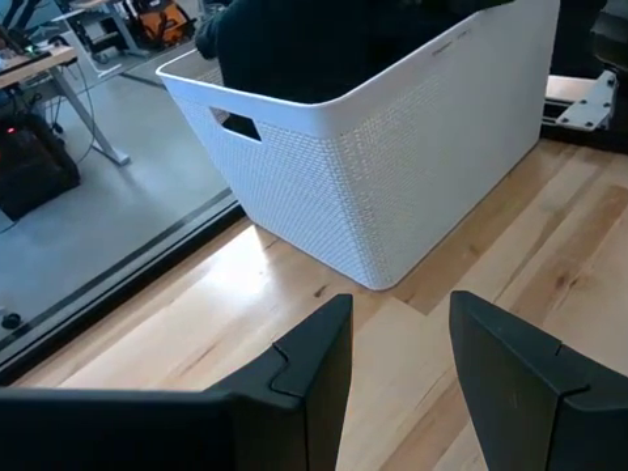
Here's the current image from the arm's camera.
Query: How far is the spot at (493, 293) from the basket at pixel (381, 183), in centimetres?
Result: 15.8 cm
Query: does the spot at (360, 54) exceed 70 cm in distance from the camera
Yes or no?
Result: no
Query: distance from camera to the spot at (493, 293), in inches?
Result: 15.6 in
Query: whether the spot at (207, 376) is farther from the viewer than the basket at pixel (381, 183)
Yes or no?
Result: yes
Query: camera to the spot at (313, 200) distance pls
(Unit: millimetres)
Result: 392 mm
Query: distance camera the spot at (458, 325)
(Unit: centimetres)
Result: 9.5 cm
